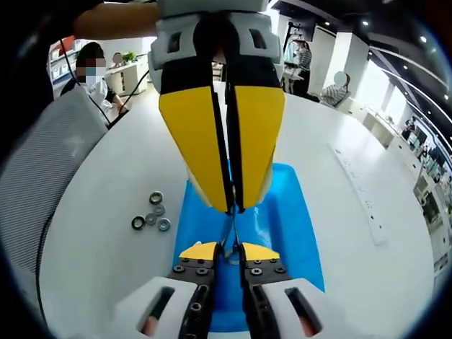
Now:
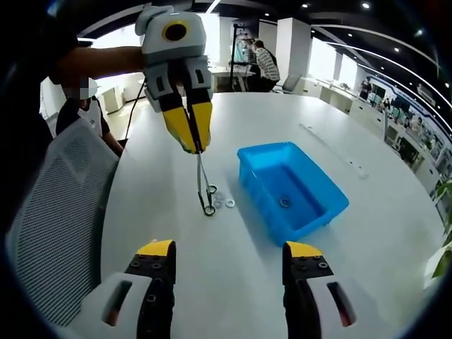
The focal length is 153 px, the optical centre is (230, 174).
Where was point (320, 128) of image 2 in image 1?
[350, 156]
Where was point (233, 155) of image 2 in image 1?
hidden
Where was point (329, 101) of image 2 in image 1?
[371, 129]
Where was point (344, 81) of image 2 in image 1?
[391, 114]
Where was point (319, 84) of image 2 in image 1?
[365, 109]
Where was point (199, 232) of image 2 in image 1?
[119, 242]
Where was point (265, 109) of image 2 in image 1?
[292, 115]
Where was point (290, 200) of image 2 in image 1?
hidden
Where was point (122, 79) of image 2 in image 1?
hidden
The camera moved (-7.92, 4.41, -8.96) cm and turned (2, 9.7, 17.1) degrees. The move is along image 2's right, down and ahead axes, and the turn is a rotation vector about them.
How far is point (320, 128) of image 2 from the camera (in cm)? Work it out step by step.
Same point in image 1: (350, 156)
Lens distortion: too large to triangulate
Depth by eye: about 48.4 cm
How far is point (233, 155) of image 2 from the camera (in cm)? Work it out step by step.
Same point in image 1: hidden, so can't triangulate
Depth by eye: about 33.0 cm
